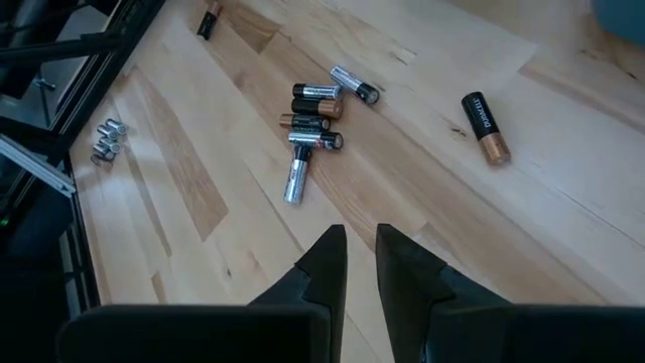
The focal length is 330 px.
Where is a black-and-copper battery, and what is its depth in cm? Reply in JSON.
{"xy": [496, 150], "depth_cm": 19.7}
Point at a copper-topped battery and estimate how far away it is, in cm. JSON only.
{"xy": [328, 107], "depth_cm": 27.4}
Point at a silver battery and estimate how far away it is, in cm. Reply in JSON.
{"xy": [113, 124], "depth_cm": 49.1}
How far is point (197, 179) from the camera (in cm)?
36.5
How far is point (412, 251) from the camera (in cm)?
8.2
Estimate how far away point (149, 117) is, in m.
0.461
